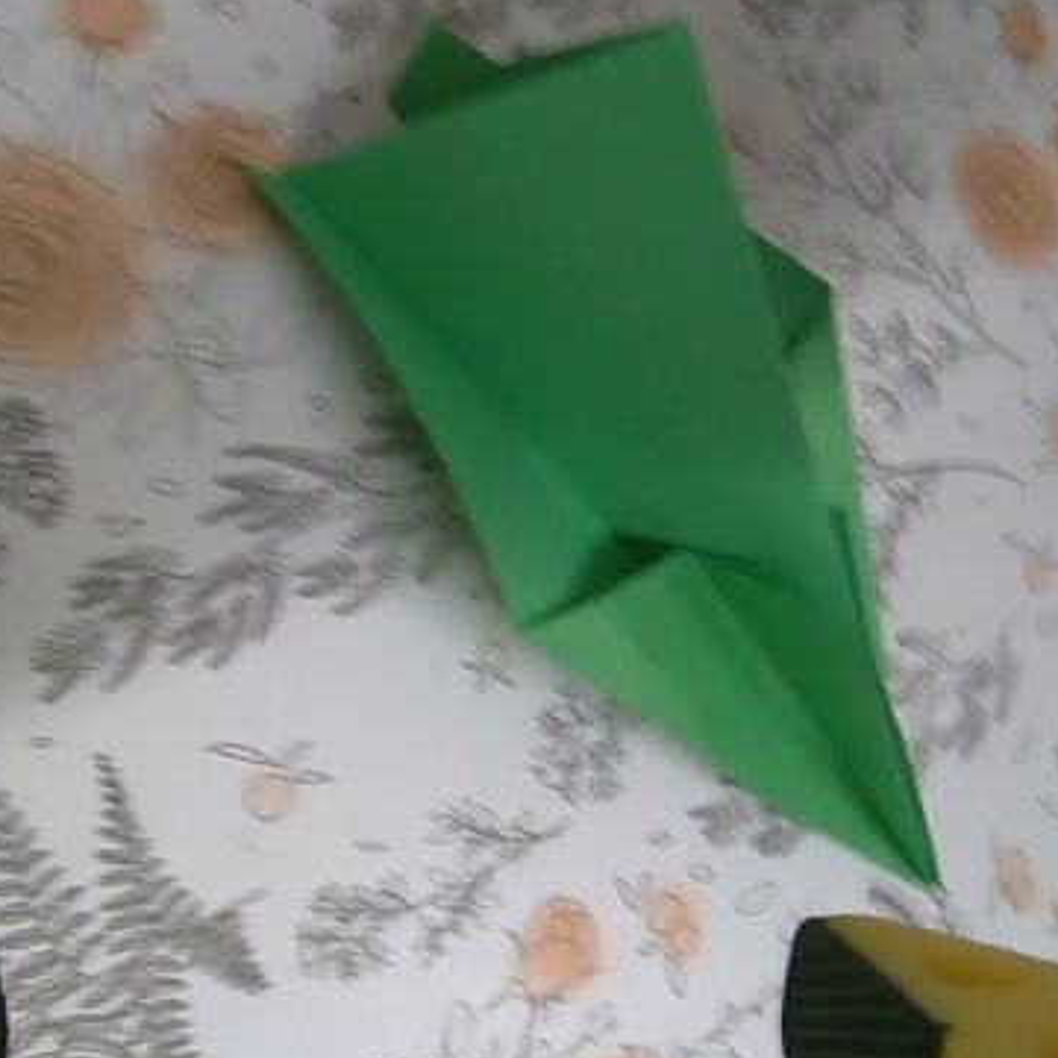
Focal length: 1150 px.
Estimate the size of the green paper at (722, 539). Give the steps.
Physical size ≈ 20.8 cm
Edge pixels: (433, 33), (917, 880)
Apparent size = √((917 − 433)² + (880 − 33)²) = 976 px
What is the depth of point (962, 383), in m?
0.290
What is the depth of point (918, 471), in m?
0.279
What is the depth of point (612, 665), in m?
0.212
